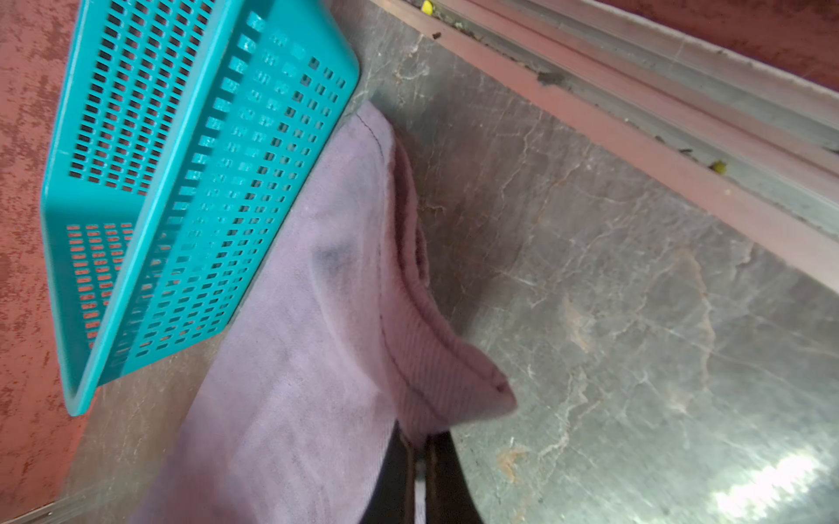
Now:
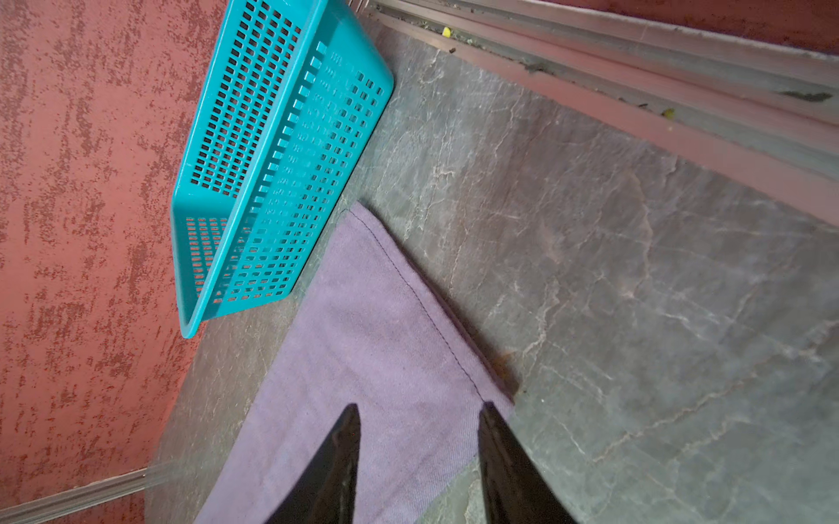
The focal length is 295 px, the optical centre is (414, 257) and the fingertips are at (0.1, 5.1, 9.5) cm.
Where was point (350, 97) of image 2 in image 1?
[300, 90]
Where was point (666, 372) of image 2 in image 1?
[724, 512]
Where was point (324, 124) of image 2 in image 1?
[263, 130]
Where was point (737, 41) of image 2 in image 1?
[794, 80]
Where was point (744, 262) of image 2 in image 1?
[835, 396]
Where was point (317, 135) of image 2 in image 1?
[254, 144]
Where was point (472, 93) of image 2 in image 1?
[470, 105]
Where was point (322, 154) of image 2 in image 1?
[261, 167]
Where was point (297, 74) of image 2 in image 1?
[218, 61]
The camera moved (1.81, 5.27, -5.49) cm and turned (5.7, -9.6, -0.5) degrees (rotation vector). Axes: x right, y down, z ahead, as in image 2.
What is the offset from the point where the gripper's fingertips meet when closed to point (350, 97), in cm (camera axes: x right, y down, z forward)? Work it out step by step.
Match in image 1: (300, 90)
Lens distortion: small, but non-square pixels can throw off triangulation
Estimated depth ≈ 26.0 cm
Right of the camera ≈ -5.6 cm
Down from the camera ≈ -13.1 cm
Offset = (right, down, depth) - fingertips = (-5.6, -13.1, 26.0) - (0.1, 5.1, 9.5) = (-5.7, -18.2, 16.5) cm
Between the fingers? no
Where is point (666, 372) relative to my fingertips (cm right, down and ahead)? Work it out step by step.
Match in image 1: (724, 512)
Lens distortion: small
With the camera's turn undone = (724, 512) rotated by (-5.7, 9.6, 0.5) degrees = (900, 650)
Disparity in y = 650 - 372 = 278 px
Pixels from centre = 650 - 257 = 393 px
Depth = (focal length · move down - pixels from centre · move ahead) / disparity = (295 · 5.27 - 393 · (-5.49)) / 278 = (1554.65 - (-2157.57)) / 278 = 3712.22 / 278 = 13.4 cm
Right of the camera ≈ 11.5 cm
Down from the camera ≈ 4.9 cm
Offset = (right, down, depth) - fingertips = (11.5, 4.9, 13.4) - (0.1, 5.1, 9.5) = (11.4, -0.2, 3.9) cm
Between the fingers? no
